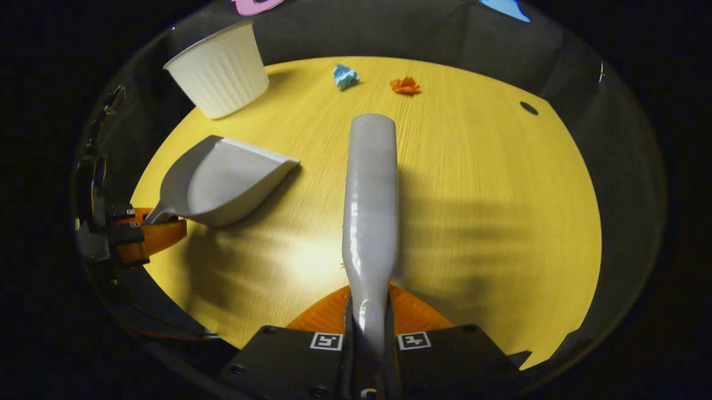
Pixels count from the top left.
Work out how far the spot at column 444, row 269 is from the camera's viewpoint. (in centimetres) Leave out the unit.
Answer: 18.7
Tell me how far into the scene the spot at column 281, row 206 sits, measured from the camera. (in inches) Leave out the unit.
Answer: 9.4
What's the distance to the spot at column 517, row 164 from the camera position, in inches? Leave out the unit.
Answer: 9.5
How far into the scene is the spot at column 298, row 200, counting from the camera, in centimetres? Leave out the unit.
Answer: 24.0
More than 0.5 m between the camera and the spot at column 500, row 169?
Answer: no
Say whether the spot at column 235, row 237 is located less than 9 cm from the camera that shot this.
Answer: no
